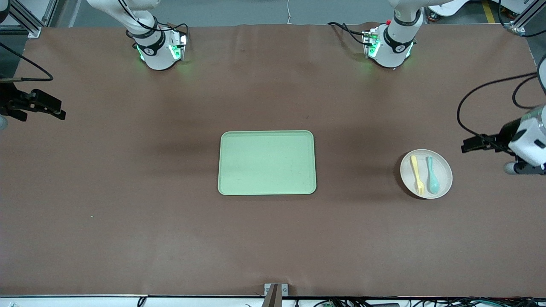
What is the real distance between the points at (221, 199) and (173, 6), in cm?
222.1
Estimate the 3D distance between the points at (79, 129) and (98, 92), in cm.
18.9
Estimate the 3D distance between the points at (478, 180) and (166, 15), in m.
2.62
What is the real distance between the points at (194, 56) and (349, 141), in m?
0.82
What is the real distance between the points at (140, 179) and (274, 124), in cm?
58.7
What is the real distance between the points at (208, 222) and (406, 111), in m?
0.94
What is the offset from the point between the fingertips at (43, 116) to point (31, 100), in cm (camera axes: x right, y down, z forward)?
6.9, -1.7, -11.4
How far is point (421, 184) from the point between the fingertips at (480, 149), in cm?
33.3
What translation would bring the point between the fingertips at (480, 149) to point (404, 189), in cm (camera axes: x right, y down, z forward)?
-5.7, 14.9, 31.6
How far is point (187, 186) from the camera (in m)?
1.11
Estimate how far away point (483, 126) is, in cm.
117.5
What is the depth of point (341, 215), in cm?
105.4
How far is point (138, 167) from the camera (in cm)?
114.0
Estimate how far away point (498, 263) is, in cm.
98.2
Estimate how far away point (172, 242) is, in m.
1.03
